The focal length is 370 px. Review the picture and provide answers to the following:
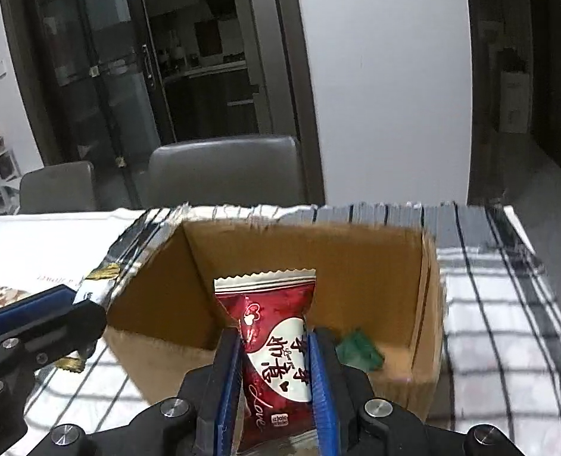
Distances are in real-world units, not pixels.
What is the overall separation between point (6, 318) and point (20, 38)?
2126 mm

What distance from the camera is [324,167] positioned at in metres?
1.435

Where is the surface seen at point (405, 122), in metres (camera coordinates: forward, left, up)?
(1.254, -0.456, 0.388)

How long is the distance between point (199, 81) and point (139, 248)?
10.189 feet

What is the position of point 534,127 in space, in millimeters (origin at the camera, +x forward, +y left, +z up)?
(2625, -2268, 914)

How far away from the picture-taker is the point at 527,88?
2.547 metres

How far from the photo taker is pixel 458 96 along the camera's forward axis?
3.752ft

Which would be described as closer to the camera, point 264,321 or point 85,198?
point 264,321

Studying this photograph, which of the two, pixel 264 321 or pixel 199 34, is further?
pixel 199 34

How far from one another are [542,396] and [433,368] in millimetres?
217

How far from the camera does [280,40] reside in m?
1.289

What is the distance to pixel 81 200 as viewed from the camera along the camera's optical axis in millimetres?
836

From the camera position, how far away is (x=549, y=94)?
2247mm

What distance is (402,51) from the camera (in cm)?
111.6

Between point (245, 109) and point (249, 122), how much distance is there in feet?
0.432

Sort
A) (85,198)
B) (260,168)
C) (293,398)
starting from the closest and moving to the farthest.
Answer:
(293,398)
(260,168)
(85,198)

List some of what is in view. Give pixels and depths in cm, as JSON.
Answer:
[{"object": "red candy", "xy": [273, 360], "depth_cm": 10.9}, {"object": "desk", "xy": [496, 366], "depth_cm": 30.9}]

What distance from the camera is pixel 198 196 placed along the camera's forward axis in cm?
75.6
